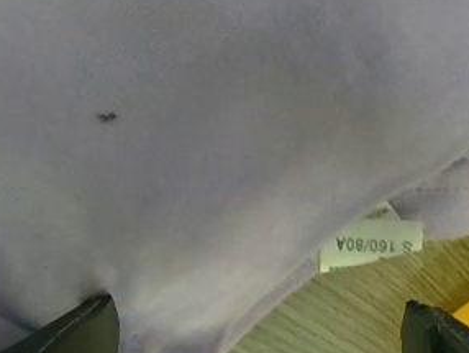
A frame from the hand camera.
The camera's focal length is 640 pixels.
How far is the small size label seen at <366, 243> from me, looking through this camera?
[a] 156 mm
[b] 226 mm
[a]
From end to end, how long is the small size label seen at <366, 243>?
[a] 14 mm
[b] 43 mm
[c] 24 mm
[c]
